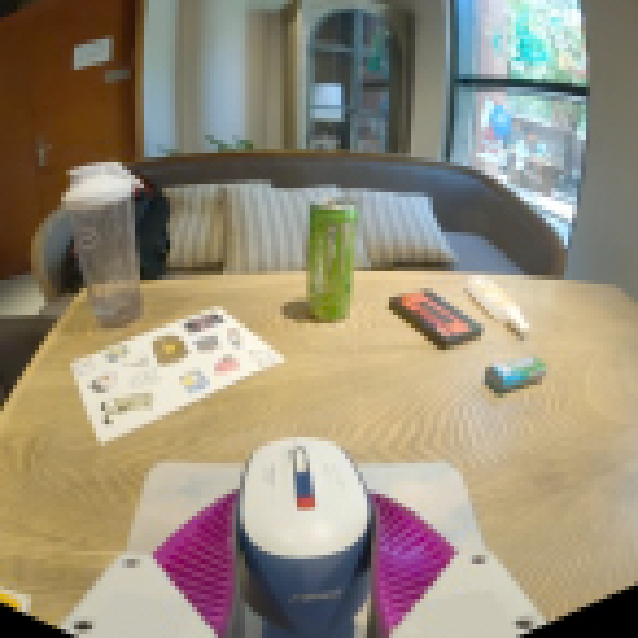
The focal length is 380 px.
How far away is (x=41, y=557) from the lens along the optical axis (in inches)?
7.31

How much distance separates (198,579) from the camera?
0.08 metres

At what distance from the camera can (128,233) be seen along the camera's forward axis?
426 mm

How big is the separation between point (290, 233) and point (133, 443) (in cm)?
98.8

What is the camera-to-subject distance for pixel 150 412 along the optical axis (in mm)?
337

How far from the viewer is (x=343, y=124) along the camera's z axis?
241.4cm

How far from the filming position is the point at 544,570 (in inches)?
7.99

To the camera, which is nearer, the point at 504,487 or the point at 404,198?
the point at 504,487

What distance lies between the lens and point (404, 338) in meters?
0.47

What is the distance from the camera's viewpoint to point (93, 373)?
38.1cm

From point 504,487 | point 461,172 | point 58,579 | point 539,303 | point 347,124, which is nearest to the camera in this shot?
point 58,579

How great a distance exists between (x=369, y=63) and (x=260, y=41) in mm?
824

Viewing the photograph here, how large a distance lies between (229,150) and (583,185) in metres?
1.47

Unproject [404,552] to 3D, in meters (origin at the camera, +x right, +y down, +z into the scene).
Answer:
(0.027, 0.069, 0.097)

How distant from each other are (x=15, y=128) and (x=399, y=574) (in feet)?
11.62

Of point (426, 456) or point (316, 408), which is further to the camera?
point (316, 408)

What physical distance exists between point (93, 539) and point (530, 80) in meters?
2.21

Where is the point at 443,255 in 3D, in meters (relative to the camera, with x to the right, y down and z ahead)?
(0.421, -0.218, 1.235)

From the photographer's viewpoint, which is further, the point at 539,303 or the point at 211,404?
the point at 539,303

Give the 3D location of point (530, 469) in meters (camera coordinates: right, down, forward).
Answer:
(0.198, 0.133, 0.292)

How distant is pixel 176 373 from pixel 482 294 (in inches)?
18.14

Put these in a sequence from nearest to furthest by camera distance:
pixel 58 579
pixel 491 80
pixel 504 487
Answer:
1. pixel 58 579
2. pixel 504 487
3. pixel 491 80

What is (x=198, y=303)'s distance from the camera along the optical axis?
0.52 m
